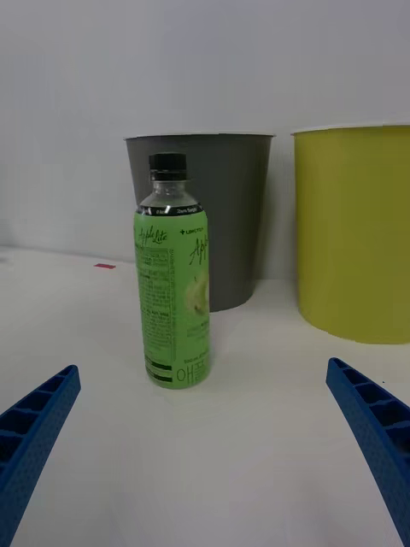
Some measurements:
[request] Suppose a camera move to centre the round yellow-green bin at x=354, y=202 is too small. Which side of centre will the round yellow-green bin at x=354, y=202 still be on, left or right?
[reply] right
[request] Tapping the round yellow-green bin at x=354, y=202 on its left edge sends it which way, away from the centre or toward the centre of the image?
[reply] away from the centre
